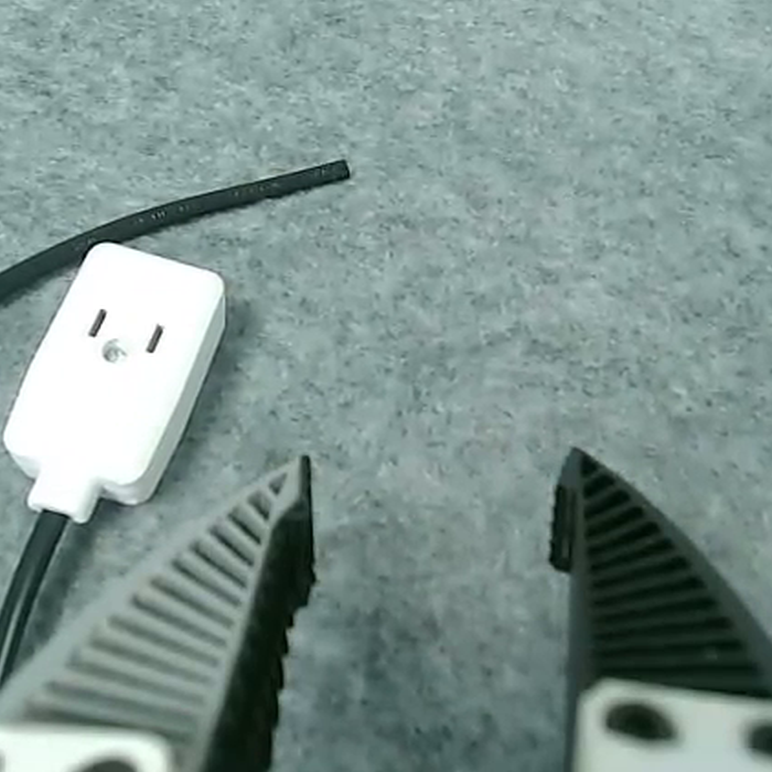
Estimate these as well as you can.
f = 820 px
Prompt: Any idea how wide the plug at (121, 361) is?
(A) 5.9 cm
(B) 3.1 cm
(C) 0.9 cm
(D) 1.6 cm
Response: B

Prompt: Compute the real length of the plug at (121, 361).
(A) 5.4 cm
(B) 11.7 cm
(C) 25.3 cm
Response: A

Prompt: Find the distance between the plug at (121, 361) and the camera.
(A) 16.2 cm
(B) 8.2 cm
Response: A

